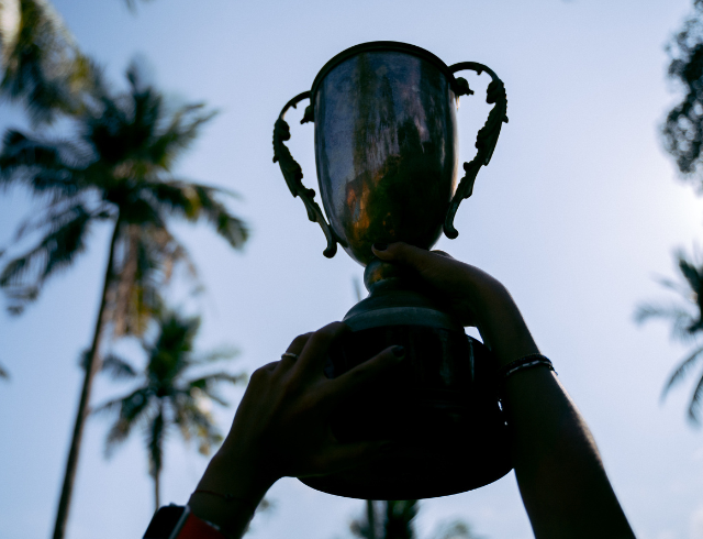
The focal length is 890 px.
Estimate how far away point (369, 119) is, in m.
0.774
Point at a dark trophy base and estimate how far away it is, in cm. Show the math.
Position in the image: (417, 404)
Edges: (391, 281), (435, 496)
Apparent span = √((435 - 391)² + (496 - 281)²) = 219 px
True span ≈ 15.9 cm
Depth = focal length · true span / apparent span = 890 · 15.9 / 219 = 64.6 cm
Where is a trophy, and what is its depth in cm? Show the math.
Position in the image: (412, 207)
Edges: (376, 42), (425, 497)
Apparent span = √((425 - 376)² + (497 - 42)²) = 458 px
True span ≈ 38.4 cm
Depth = focal length · true span / apparent span = 890 · 38.4 / 458 = 74.6 cm
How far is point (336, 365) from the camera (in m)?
0.649
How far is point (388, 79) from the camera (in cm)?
79.0
